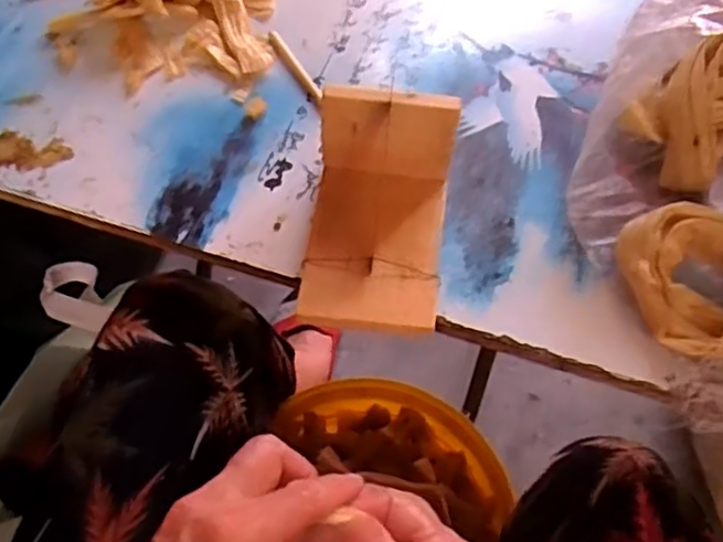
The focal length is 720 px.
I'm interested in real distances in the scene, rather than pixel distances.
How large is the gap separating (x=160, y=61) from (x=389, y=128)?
0.178 metres

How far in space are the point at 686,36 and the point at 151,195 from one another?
0.306 meters

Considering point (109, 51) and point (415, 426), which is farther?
point (415, 426)

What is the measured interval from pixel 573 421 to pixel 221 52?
0.606 metres

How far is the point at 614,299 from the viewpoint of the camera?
0.397 meters

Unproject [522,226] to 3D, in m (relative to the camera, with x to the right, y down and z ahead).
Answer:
(0.095, -0.026, 0.421)

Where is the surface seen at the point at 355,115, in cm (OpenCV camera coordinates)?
(-0.3, -8.4, 38.8)

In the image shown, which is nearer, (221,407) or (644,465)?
(221,407)

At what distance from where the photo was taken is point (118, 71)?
46.5 cm

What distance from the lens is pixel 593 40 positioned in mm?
496

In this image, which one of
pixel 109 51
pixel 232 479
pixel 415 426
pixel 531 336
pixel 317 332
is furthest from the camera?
pixel 317 332

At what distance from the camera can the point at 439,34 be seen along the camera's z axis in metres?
0.492

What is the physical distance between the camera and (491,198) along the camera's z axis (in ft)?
1.410

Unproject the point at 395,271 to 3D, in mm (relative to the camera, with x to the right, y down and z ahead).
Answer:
(19, 0, 389)

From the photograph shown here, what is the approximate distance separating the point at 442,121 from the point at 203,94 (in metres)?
0.165

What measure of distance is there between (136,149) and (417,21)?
21.1 centimetres

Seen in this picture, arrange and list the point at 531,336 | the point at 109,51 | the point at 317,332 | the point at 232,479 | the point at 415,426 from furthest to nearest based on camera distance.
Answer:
the point at 317,332 > the point at 415,426 > the point at 109,51 > the point at 531,336 > the point at 232,479

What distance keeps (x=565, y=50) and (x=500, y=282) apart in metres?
0.191

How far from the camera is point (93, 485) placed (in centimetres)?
38.4

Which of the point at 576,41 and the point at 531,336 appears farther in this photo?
the point at 576,41

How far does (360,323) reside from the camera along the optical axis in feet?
1.217

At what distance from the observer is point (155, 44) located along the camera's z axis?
18.72 inches

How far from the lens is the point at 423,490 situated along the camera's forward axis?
59.1cm
